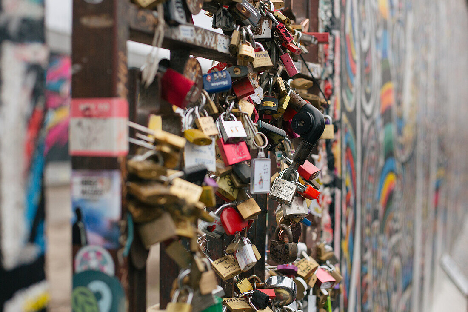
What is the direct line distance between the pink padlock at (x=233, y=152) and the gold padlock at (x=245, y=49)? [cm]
Approximately 16.8 cm.
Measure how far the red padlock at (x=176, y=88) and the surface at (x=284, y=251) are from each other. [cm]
Approximately 39.4 cm.
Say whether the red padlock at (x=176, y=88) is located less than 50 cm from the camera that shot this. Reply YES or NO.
NO.
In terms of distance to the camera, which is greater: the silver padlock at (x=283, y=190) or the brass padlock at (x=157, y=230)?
The silver padlock.
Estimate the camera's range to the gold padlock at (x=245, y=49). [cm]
Approximately 90.5 cm.
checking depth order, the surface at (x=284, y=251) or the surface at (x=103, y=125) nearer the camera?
The surface at (x=103, y=125).
